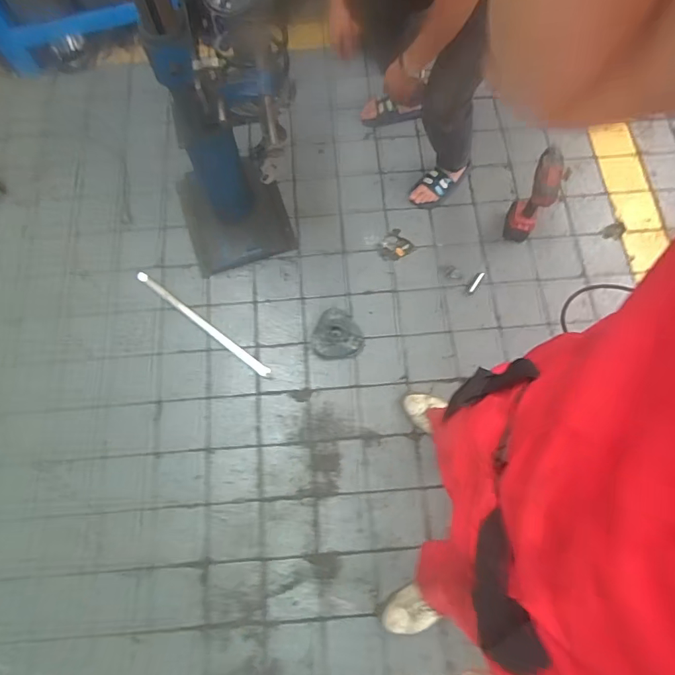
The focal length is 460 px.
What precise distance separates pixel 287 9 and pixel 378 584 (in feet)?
6.801

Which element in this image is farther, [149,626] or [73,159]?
[73,159]

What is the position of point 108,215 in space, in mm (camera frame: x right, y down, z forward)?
(-820, -437, 1643)

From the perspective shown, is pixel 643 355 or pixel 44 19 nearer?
pixel 643 355

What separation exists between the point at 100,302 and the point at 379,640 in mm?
1313

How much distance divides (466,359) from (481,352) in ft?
0.180

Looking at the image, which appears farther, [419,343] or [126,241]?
[126,241]

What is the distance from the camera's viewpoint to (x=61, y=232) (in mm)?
1613

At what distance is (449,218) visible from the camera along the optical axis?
5.183 ft

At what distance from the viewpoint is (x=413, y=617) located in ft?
3.789

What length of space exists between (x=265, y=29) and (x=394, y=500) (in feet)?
4.052

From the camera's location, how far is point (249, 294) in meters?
1.509

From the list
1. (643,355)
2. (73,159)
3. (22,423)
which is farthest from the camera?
(73,159)

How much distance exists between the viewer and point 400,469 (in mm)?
1334

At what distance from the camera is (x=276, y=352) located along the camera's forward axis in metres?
1.447

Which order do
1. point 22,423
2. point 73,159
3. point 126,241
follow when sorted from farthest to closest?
point 73,159 > point 126,241 > point 22,423

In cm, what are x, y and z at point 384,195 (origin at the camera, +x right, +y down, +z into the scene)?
(16.3, -49.0, 158.5)

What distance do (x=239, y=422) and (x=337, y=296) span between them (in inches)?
19.79

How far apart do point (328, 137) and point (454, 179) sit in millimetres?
496

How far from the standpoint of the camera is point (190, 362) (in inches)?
57.08

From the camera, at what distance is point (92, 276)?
1.550 m

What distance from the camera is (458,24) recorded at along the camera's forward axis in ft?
3.222

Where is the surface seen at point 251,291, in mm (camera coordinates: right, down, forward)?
(-285, -152, 1513)
